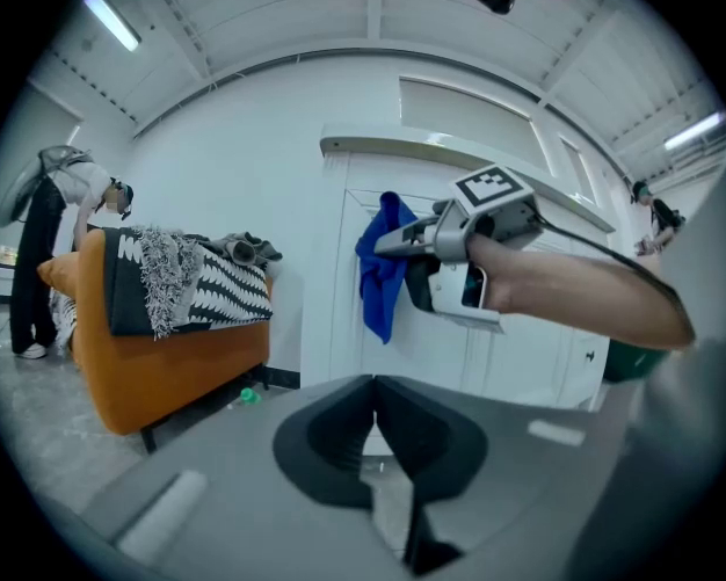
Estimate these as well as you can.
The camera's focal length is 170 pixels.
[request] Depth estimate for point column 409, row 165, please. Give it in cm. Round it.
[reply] Roughly 29cm
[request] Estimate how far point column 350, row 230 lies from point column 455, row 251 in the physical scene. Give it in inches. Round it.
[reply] Roughly 7in
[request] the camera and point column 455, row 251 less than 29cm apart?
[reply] Yes
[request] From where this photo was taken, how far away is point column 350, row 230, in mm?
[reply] Roughly 283mm
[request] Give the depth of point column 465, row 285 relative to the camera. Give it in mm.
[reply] Roughly 137mm
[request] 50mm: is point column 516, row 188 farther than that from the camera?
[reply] Yes
